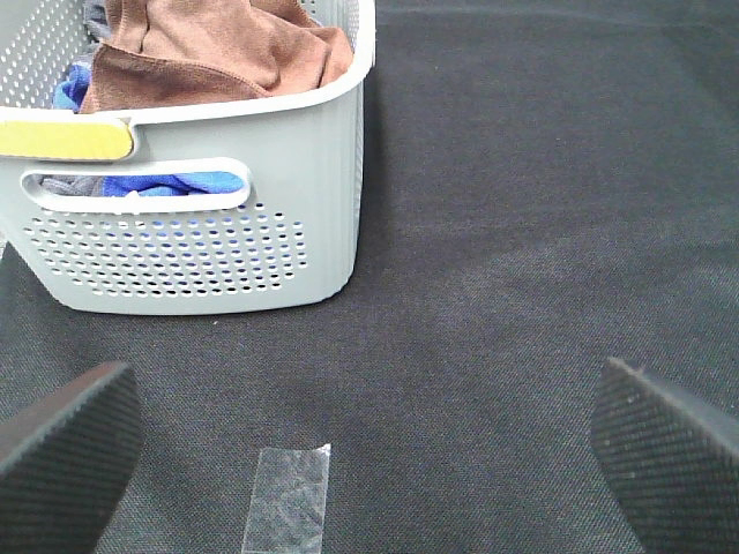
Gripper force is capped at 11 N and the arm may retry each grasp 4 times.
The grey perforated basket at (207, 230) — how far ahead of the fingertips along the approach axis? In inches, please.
approx. 8.9 in

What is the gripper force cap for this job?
The gripper force is capped at 11 N.

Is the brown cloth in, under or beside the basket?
In

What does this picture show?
A light grey plastic basket holding brown, blue and grey cloths sits on a dark fabric surface, with two ridged gripper fingers at the lower edges and a strip of clear tape between them.

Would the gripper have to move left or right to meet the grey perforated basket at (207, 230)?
left

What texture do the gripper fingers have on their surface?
Ridged

